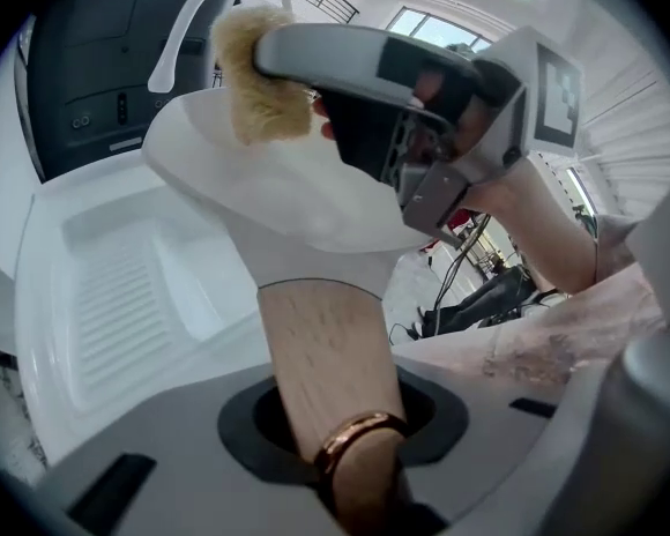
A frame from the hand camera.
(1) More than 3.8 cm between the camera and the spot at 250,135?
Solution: yes
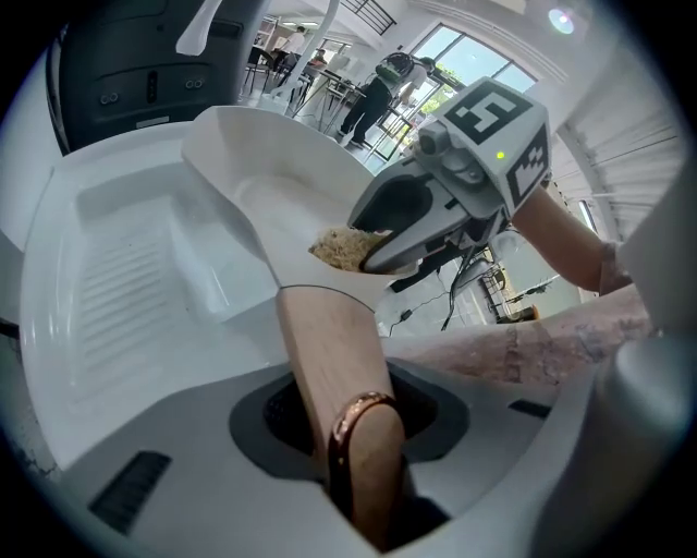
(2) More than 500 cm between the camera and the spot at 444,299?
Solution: no
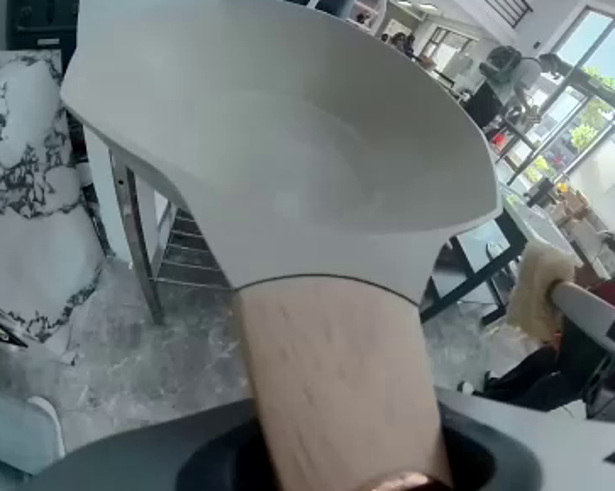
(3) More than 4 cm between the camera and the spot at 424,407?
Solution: yes
